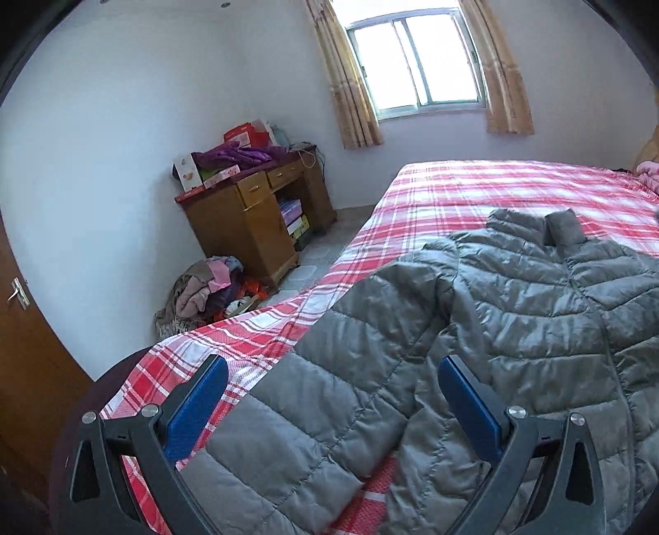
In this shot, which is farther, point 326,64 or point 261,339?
point 326,64

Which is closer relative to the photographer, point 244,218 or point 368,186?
point 244,218

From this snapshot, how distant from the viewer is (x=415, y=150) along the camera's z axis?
71.73 inches

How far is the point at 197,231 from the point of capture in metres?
1.605

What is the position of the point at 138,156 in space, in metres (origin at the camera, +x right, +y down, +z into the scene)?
(-1.242, -0.819, 1.120)

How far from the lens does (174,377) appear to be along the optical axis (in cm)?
30.0

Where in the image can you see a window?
[414,61]

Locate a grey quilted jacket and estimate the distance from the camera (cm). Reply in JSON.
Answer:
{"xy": [515, 296], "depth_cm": 23.5}

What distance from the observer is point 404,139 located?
180.3 centimetres

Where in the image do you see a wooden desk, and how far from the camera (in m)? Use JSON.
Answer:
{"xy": [255, 214], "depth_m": 1.449}

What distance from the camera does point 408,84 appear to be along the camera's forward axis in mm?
1559

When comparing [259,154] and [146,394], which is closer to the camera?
[146,394]

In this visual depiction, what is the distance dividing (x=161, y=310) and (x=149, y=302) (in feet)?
0.319

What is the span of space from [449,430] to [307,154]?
2.167m

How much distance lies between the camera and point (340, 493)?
0.451 feet

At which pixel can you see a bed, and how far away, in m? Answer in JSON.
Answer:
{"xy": [473, 193], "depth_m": 0.625}

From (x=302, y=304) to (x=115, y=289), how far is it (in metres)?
1.402

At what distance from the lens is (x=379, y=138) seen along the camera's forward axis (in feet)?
5.943

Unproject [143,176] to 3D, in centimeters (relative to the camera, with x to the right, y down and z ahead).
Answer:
(-120.7, -69.1, 119.4)

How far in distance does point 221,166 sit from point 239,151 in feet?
0.571

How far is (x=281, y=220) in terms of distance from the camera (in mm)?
1666
